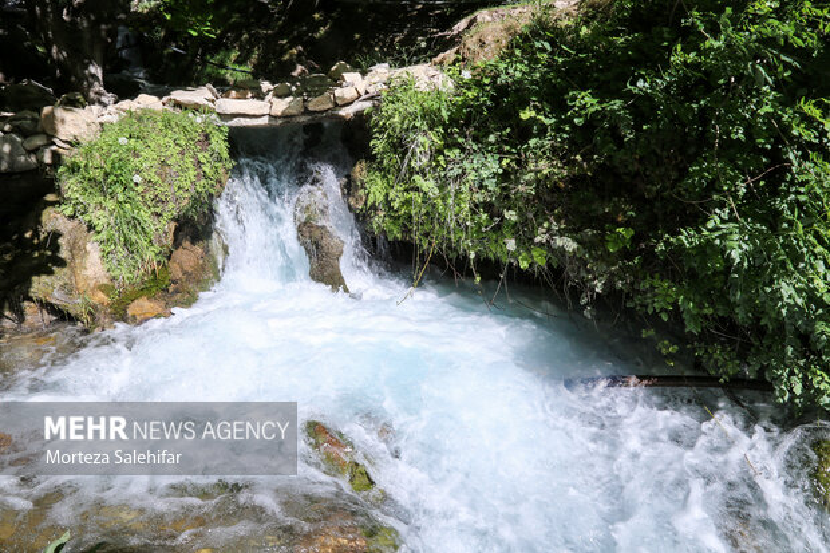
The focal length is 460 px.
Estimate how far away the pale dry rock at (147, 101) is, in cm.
606.6
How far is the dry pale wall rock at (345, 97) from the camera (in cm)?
600.2
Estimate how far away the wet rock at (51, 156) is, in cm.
541.0
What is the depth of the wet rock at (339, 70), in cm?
645.3
